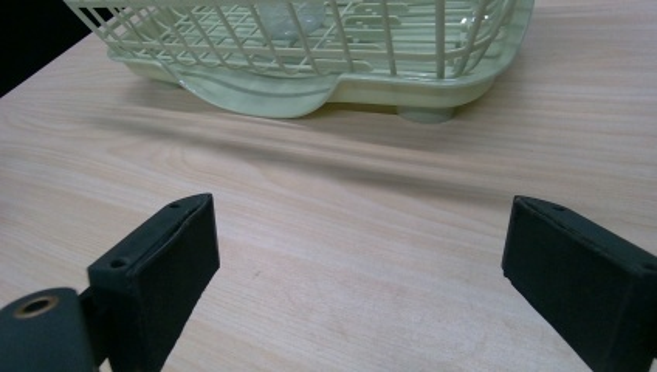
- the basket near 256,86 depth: 33 cm
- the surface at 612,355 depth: 7 cm
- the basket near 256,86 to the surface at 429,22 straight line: 18 cm
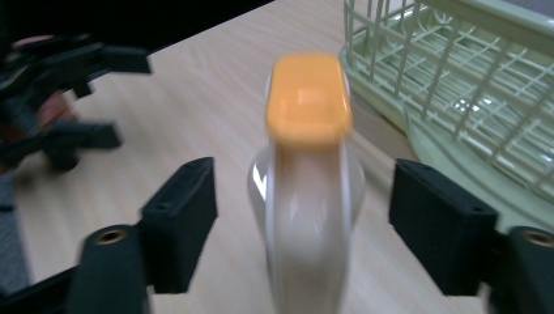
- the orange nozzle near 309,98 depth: 9 cm
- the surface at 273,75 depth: 10 cm
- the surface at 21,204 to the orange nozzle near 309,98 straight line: 32 cm
